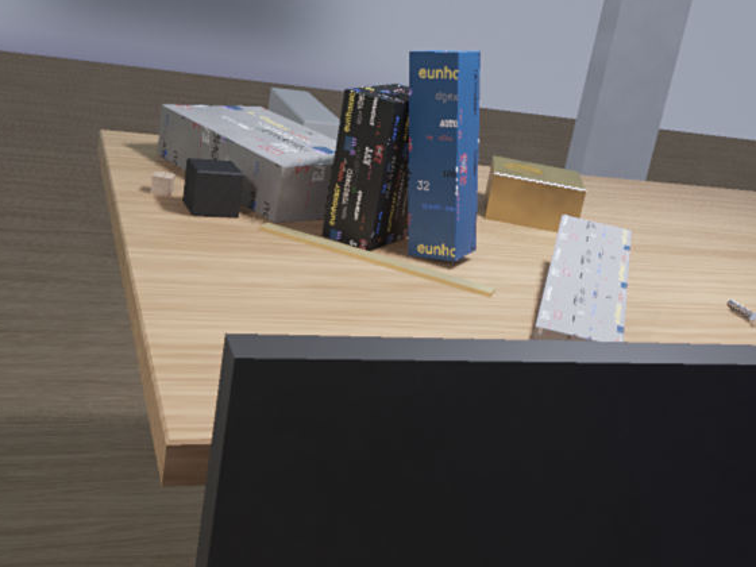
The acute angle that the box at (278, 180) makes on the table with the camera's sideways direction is 50 degrees.
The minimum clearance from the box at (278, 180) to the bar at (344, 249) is 1.5 centimeters.
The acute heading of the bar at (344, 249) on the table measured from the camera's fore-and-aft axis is 72 degrees.
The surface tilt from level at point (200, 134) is 89 degrees.
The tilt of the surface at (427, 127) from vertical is 0 degrees.
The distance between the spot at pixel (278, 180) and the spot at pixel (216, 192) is 5.9 centimeters.
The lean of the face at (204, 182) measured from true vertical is 0 degrees.
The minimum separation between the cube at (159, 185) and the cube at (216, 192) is 1.8 centimeters.
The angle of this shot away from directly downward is 70 degrees.
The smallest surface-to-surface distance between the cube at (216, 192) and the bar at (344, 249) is 3.0 centimeters.
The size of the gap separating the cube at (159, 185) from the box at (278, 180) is 5.0 centimeters.
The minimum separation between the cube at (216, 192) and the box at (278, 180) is 1.5 centimeters.
